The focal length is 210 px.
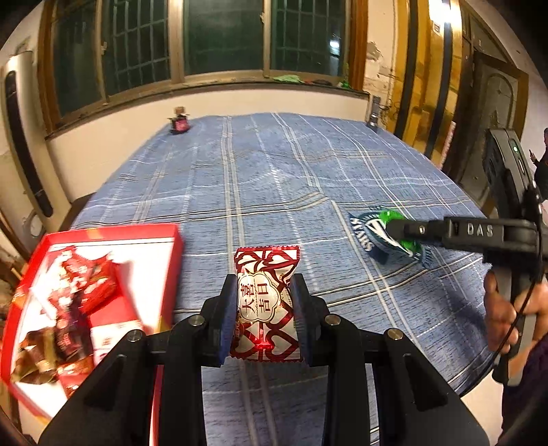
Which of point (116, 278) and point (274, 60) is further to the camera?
point (274, 60)

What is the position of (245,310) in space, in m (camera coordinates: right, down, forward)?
(-0.010, 0.046, 0.106)

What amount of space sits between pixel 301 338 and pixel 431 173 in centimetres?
59.5

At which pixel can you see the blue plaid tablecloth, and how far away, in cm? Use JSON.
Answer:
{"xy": [274, 178], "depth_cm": 35.5}

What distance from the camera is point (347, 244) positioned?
0.26 metres

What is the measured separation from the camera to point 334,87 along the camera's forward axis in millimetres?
1217

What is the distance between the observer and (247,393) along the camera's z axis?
129 mm

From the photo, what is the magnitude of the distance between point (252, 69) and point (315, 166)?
4.180ft

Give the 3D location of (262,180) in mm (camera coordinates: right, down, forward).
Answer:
(-2, -77, 361)

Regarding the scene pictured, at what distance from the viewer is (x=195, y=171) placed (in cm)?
39.2

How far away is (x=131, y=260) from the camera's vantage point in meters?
0.21

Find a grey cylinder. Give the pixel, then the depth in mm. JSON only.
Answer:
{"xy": [374, 116], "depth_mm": 617}

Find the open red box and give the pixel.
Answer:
[161, 271]

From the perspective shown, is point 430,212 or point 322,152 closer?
point 430,212

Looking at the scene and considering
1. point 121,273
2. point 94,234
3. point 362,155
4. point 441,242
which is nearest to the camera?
point 441,242

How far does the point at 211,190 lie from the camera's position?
1.138 ft

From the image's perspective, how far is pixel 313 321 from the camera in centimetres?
7.7

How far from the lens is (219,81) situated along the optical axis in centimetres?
116.4

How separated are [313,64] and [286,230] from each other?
63.11 inches

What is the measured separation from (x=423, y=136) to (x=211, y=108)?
5.096 feet
